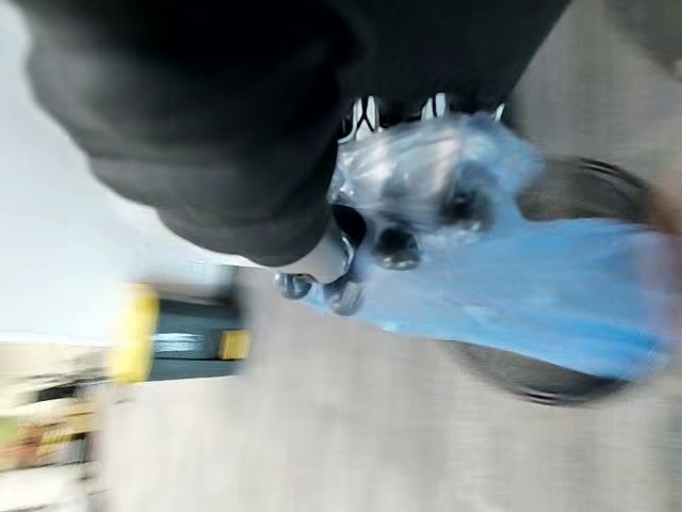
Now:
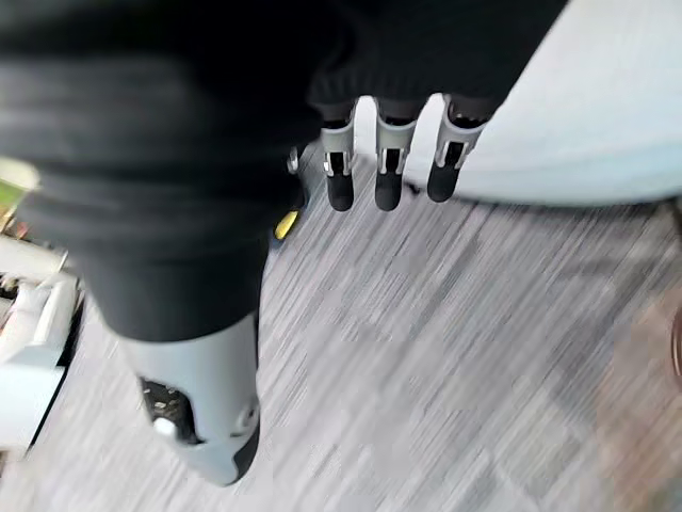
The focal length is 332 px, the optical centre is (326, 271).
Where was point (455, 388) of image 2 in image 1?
[391, 417]
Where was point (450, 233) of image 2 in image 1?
hidden
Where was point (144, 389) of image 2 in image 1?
on the gripper
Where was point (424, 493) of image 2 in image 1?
out of view
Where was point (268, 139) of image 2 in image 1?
on the gripper
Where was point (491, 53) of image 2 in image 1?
on the gripper
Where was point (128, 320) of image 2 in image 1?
on the gripper
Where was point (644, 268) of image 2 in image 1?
hidden
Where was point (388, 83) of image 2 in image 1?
on the gripper
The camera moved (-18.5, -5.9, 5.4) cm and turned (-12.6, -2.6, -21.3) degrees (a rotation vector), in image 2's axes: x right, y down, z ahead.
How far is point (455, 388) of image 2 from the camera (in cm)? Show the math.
In image 1: (391, 417)
Lens distortion: small
With the camera's turn undone = (391, 417) rotated by (12.6, 2.6, 21.3) degrees = (360, 353)
Disparity in x = 360 − 455 = -95 px
Pixels from centre = 360 − 326 = 34 px
Depth = (focal length × move right − pixels from centre × move ahead) ÷ disparity = (332 × (-18.5) − 34 × 5.4) ÷ (-95) = (-6142 − 183.6) ÷ (-95) = -6325.6 ÷ (-95) = 66.6 cm
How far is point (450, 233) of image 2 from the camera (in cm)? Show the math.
In image 1: hidden, so can't triangulate
Depth ≈ 79.9 cm
